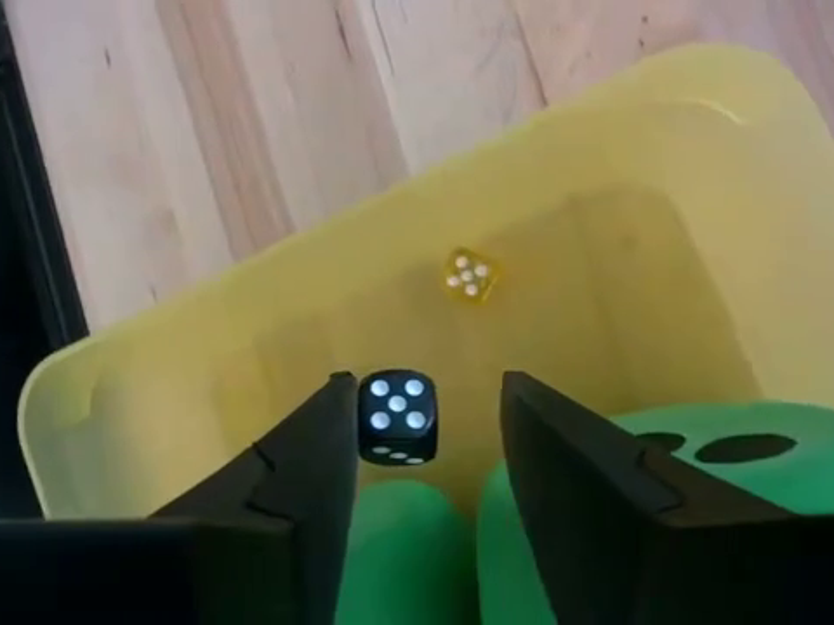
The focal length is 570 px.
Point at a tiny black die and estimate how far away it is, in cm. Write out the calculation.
Pixel: (400, 417)
Edges: (397, 370), (397, 464)
Apparent size = 464 - 370 = 94 px
Real size ~ 1.7 cm
Depth = focal length * real size / apparent size = 570 * 1.7 / 94 = 10.3 cm
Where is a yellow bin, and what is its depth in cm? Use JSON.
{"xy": [185, 372], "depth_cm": 21.0}
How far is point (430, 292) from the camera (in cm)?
18.0
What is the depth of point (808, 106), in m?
0.148
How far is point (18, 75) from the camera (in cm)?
22.9
